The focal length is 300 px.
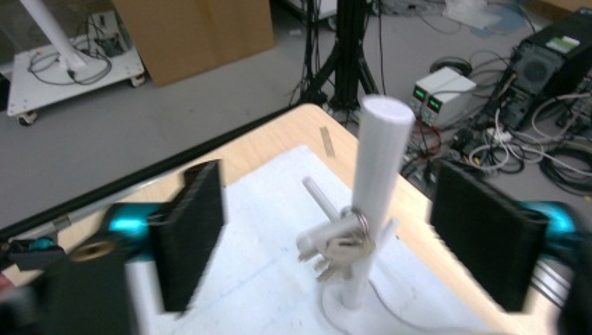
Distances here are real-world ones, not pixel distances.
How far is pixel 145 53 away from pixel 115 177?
68.2cm

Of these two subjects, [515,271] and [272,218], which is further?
[272,218]

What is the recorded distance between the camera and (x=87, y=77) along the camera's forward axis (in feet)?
5.542

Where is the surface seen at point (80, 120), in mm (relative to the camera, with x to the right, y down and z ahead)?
(-1146, -247, 1602)

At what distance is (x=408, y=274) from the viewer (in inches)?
13.01

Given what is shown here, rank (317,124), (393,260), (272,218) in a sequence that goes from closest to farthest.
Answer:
(393,260), (272,218), (317,124)

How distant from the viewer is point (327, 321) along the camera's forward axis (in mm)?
309

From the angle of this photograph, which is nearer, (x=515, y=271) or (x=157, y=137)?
(x=515, y=271)

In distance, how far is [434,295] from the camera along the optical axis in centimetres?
31.3

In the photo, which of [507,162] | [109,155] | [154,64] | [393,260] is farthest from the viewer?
[154,64]

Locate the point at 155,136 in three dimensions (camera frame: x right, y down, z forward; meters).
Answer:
(-0.688, -0.152, 1.489)

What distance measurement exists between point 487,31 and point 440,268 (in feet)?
6.716

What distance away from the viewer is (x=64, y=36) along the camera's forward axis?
1624 mm

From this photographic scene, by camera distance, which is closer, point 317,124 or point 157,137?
point 317,124

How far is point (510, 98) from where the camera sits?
1.266 meters

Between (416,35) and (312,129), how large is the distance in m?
1.727

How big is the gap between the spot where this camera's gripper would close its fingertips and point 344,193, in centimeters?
30.0

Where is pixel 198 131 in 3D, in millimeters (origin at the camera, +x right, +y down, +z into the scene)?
(-473, -172, 1485)

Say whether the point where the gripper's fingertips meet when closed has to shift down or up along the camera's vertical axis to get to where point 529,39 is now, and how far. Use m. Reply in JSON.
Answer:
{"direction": "up", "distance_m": 0.479}

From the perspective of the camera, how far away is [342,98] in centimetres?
139.8

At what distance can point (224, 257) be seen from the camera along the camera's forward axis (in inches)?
14.23

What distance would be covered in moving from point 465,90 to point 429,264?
1.174m

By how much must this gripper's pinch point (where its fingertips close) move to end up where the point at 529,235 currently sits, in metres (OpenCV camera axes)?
(0.041, 0.008, -0.048)

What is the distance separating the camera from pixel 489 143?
4.100 feet

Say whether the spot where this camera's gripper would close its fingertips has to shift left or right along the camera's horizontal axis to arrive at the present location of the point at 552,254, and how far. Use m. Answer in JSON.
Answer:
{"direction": "right", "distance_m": 0.046}

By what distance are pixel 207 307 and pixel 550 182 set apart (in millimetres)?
1359

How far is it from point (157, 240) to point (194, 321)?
0.301m
